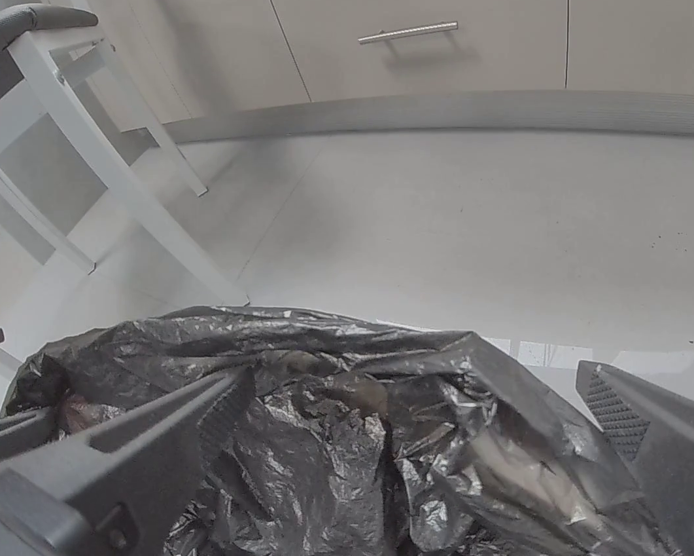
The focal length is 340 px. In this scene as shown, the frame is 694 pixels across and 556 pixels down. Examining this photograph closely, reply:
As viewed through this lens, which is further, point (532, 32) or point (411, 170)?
point (411, 170)

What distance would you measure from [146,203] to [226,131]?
0.598 meters

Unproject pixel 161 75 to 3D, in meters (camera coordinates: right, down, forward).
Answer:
(-0.465, -0.448, 0.676)

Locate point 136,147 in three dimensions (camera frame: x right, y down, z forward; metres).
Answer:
(-0.736, -0.400, 1.023)

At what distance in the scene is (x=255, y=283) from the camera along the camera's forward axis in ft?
1.726

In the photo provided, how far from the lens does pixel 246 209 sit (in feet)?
2.113

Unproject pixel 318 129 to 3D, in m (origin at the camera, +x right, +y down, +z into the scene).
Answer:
(-0.073, -0.330, 0.719)

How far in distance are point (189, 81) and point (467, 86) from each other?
2.015 feet

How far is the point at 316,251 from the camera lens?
0.520 metres

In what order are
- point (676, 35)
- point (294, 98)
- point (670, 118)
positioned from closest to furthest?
point (676, 35)
point (670, 118)
point (294, 98)

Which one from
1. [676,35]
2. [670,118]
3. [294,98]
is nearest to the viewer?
[676,35]

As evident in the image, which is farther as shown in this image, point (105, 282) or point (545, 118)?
point (105, 282)

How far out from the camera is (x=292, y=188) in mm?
631

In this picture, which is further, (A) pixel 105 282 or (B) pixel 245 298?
(A) pixel 105 282

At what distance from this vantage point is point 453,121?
0.560 m

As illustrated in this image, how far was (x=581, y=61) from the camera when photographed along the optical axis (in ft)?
1.064

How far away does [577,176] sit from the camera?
416 millimetres

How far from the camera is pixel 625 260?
327mm

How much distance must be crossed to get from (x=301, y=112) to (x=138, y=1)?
1.451 feet

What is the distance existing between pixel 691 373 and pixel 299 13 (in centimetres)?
71.1

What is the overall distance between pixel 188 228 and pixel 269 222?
210 millimetres

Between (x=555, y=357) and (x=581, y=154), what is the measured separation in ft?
1.133

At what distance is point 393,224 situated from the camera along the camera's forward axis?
497 mm
